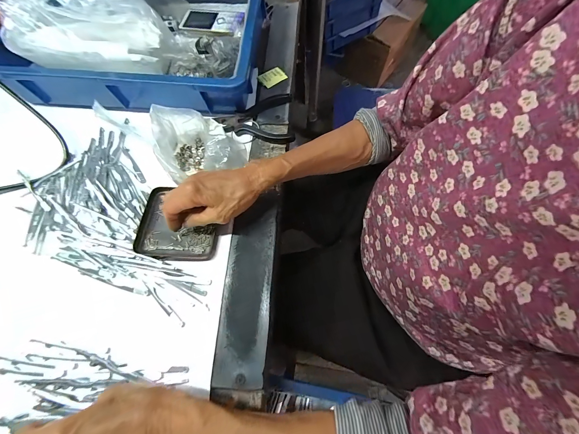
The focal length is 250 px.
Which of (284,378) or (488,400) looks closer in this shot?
(488,400)

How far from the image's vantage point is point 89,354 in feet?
0.879

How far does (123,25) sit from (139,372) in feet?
1.590

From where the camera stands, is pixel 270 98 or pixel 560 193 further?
pixel 270 98

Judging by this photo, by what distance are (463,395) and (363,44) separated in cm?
146.1

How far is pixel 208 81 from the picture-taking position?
0.339 m

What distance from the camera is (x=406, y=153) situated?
0.268 meters

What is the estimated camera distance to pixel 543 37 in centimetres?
14.4

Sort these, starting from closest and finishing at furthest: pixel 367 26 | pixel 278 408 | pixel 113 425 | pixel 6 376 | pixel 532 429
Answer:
pixel 532 429
pixel 113 425
pixel 6 376
pixel 278 408
pixel 367 26

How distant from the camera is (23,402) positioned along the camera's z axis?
25.6cm

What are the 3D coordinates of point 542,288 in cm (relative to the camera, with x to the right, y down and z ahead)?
(15.2, 4.3, 14.8)

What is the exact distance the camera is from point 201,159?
14.76 inches

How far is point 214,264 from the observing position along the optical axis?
30.4 centimetres

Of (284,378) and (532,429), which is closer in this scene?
(532,429)

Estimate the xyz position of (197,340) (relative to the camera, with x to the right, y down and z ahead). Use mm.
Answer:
(-102, 137, 271)

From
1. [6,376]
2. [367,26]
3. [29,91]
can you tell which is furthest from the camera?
[367,26]

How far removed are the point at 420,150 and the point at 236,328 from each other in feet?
0.882

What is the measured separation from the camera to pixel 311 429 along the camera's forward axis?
0.651 feet

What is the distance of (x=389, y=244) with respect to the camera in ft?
0.983

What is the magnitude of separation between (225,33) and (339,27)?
840 mm

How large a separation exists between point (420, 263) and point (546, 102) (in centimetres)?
15.9

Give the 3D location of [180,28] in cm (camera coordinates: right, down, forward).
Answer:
(-21.2, -36.6, 47.7)

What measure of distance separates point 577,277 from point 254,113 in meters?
0.398
